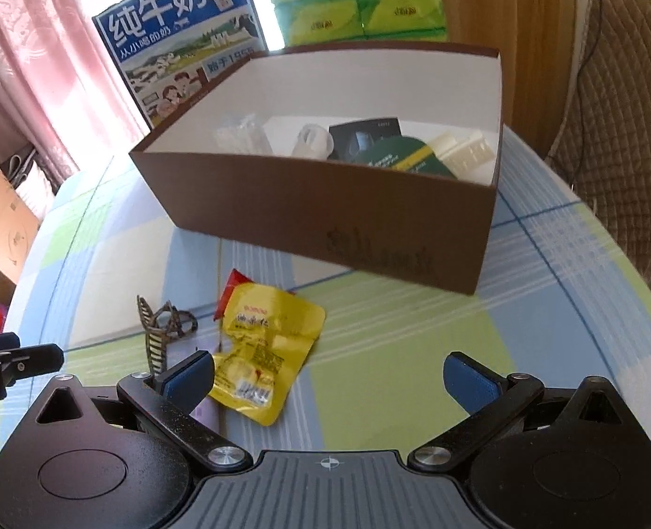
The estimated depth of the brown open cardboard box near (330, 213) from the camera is 262 mm.
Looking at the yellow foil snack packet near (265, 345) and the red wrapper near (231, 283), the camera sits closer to the yellow foil snack packet.
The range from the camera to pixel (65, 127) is 1136 mm.
